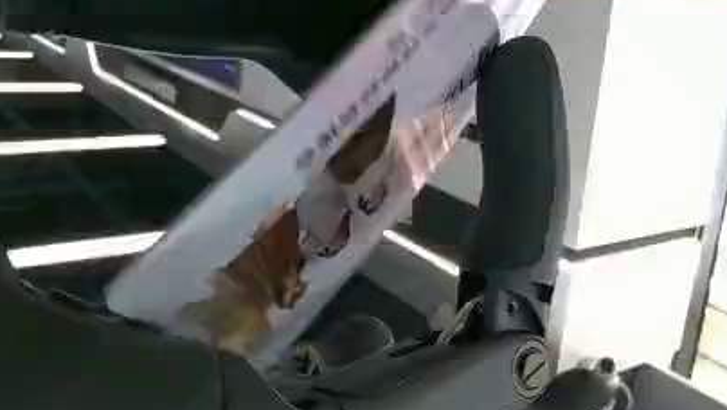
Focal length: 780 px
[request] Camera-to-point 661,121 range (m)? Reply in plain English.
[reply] The range from the camera to point 661,121 is 3.36 m.
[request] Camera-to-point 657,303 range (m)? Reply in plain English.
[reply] The range from the camera to point 657,303 is 3.79 m.
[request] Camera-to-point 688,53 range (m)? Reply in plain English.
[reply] The range from the camera to point 688,53 is 3.33 m.
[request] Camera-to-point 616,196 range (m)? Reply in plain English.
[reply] The range from the camera to point 616,196 is 3.32 m.
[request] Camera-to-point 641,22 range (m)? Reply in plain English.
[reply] The range from the camera to point 641,22 is 3.09 m.
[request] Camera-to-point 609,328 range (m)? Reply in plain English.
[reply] The range from the camera to point 609,328 is 3.63 m.
